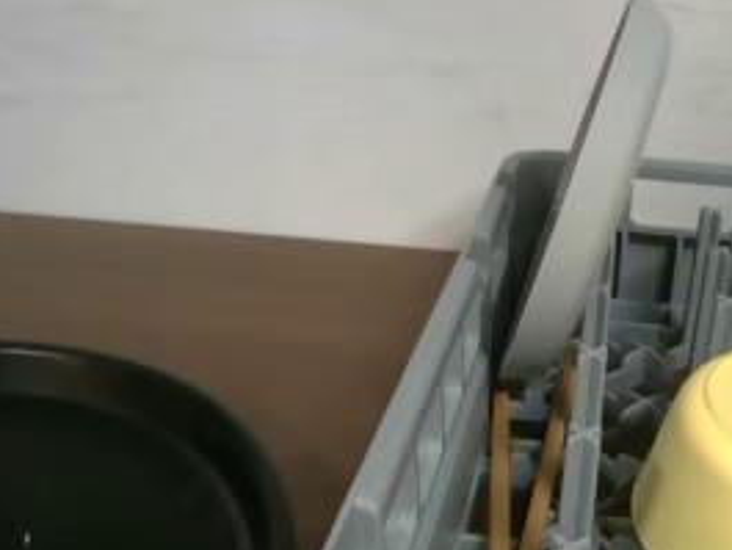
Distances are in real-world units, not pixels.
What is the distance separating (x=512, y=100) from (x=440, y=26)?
6.5 centimetres

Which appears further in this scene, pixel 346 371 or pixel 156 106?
pixel 156 106

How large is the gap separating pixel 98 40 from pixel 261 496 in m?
0.39

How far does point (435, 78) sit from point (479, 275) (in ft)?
0.85

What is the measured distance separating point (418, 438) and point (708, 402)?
0.308 ft

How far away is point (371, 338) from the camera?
527 millimetres

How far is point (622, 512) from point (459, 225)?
1.051 ft

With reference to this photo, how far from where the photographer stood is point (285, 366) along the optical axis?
504 mm

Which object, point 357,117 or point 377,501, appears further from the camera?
point 357,117

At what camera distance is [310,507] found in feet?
1.29

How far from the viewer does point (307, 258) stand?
633 mm

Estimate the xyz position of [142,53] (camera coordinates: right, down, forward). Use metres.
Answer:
(-0.141, -0.144, 0.647)

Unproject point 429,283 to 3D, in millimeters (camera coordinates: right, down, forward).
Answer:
(43, 6, 595)

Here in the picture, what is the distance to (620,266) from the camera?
1.683 ft

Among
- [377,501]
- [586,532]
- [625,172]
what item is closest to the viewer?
[377,501]

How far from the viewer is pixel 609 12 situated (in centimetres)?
55.6

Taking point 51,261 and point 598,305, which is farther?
point 51,261

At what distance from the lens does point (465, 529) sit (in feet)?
1.13

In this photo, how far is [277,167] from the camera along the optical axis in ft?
2.15

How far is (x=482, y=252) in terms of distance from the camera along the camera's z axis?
0.38 metres

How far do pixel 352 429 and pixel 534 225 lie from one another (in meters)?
0.15

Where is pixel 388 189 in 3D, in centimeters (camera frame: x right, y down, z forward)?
(1.8, -5.9, 64.1)

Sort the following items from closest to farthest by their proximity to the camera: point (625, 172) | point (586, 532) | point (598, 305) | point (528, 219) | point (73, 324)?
point (586, 532) → point (625, 172) → point (598, 305) → point (528, 219) → point (73, 324)
